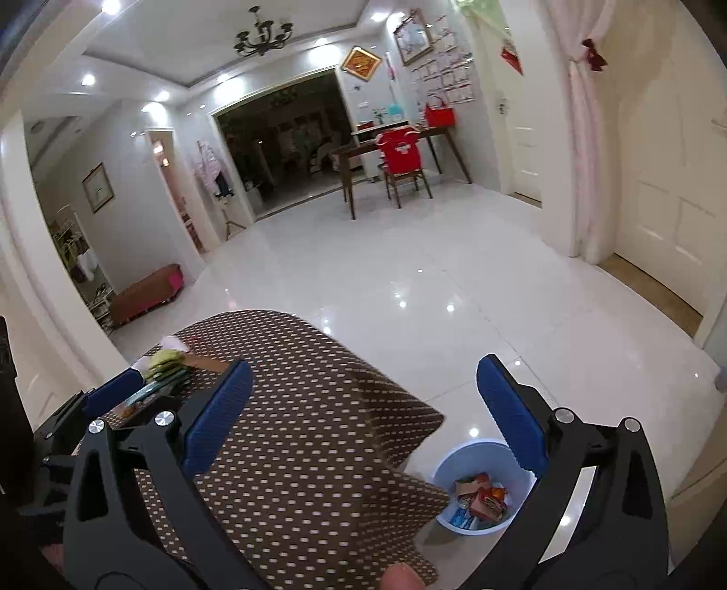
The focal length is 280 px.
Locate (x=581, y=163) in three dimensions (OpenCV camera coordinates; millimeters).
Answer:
(1136, -620, 1048)

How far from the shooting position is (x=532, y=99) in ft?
3.71

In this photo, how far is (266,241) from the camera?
3244mm

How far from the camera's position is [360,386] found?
0.882 feet

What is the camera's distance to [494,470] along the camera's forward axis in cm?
58.7

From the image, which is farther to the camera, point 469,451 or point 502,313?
point 502,313

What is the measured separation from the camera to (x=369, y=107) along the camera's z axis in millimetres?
3906

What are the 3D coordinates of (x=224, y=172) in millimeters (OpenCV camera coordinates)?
(-2227, -1729, 3838)

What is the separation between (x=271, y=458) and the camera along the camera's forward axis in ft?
0.68

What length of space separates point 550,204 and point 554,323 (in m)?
0.81

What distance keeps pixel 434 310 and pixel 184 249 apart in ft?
9.77

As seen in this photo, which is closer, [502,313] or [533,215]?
[502,313]

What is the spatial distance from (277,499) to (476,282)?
59.46 inches

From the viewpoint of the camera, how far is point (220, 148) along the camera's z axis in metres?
3.69

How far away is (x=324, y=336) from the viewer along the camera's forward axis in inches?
13.39

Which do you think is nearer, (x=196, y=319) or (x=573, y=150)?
(x=573, y=150)

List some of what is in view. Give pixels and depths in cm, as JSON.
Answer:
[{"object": "low brown bench", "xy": [148, 292], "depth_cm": 251.5}, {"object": "light blue bin", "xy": [482, 487], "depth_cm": 57.7}]

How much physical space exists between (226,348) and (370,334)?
42.48 inches
